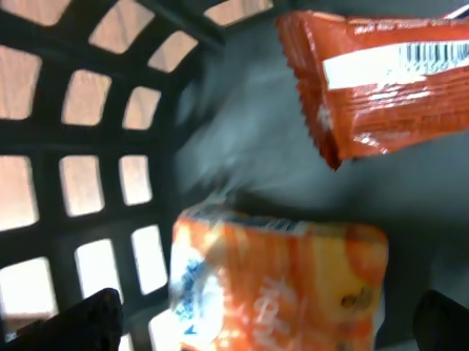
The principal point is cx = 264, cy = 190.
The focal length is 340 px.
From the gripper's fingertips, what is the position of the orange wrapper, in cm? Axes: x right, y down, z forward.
[4.2, -6.5, -0.6]
